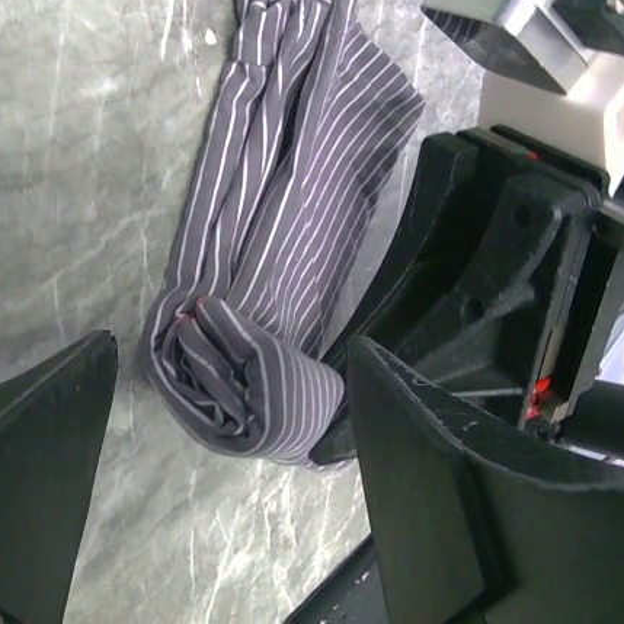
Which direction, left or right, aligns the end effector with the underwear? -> From the hand's current position, the underwear is to the right.
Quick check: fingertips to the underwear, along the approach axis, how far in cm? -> In the gripper's forward direction, the gap from the tips to the underwear measures 8.1 cm.
